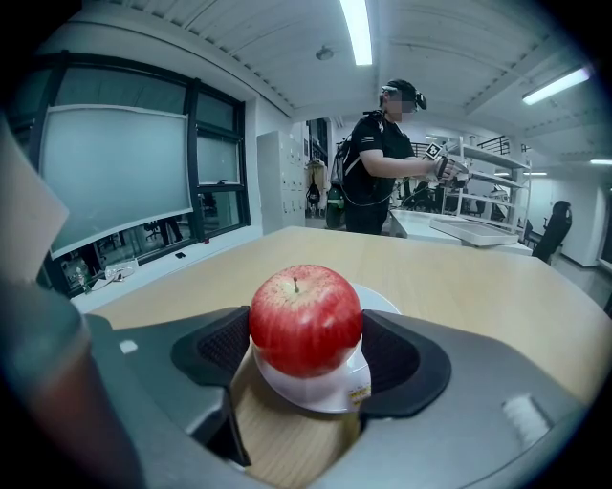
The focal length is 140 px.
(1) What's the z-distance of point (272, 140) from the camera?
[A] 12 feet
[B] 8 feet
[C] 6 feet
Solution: [C] 6 feet
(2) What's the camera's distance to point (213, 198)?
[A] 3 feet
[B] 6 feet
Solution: [B] 6 feet
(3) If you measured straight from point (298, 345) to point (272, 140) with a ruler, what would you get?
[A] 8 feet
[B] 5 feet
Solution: [A] 8 feet
